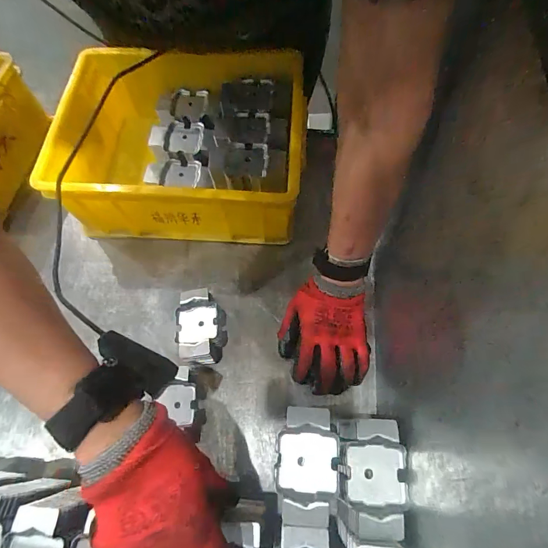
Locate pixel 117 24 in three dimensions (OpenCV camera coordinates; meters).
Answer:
(-0.220, -0.350, 0.502)

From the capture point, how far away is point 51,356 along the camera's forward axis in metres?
0.258

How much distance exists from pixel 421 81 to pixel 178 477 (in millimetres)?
340

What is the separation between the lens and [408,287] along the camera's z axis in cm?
36.9

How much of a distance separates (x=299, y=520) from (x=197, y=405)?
0.196 m

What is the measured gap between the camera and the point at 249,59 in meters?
0.544

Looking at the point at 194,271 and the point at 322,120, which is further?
the point at 322,120

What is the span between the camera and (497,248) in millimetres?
208

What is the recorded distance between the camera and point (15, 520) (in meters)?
0.294

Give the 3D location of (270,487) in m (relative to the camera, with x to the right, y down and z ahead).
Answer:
(-0.004, 0.246, 0.414)

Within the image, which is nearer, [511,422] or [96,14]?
[511,422]

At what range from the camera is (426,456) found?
27.5 centimetres

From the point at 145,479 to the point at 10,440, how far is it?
30.4cm

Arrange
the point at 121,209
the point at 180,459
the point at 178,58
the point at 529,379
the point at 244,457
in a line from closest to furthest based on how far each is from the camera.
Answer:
the point at 529,379 → the point at 180,459 → the point at 244,457 → the point at 121,209 → the point at 178,58

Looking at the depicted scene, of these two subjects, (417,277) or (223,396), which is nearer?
(417,277)

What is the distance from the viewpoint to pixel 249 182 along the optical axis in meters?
0.482

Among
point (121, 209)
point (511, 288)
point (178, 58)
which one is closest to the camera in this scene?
point (511, 288)

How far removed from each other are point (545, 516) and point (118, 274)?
519 mm

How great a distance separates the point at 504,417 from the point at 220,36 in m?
0.597

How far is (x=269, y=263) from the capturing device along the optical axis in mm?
530

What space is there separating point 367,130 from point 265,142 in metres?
0.220

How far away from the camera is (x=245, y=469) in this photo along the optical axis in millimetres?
420

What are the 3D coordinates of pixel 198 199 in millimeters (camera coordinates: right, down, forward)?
(-93, -92, 443)
